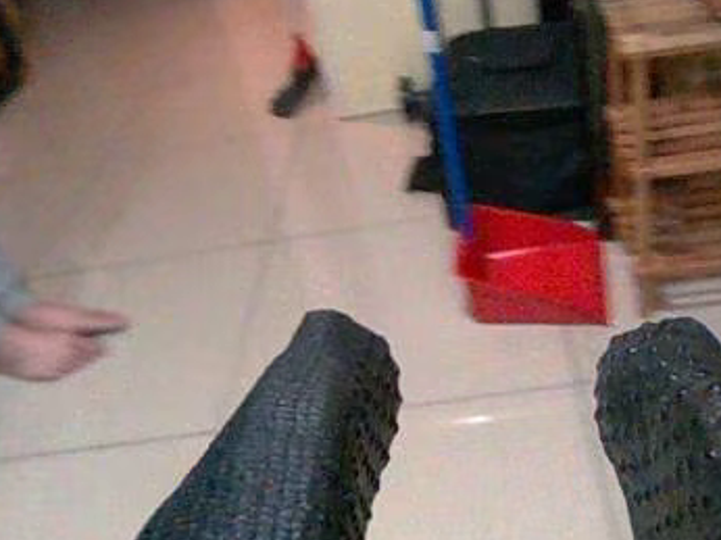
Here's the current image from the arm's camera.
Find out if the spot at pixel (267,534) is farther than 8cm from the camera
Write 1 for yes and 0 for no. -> 0
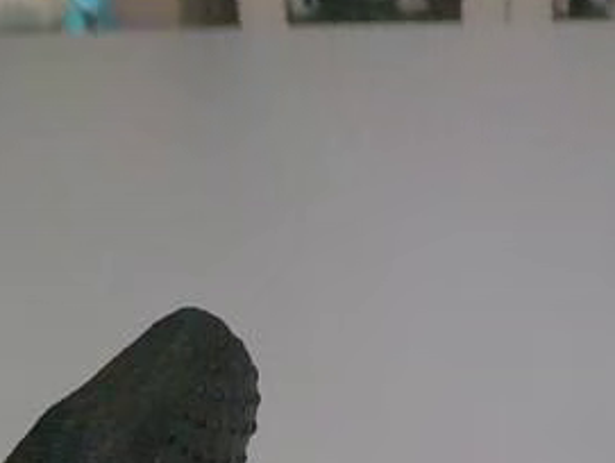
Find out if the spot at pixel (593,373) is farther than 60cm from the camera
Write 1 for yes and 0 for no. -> 0
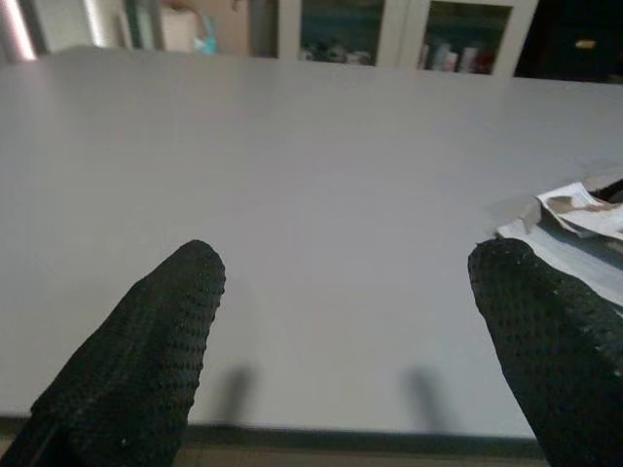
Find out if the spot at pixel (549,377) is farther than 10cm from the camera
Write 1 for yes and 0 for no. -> 0
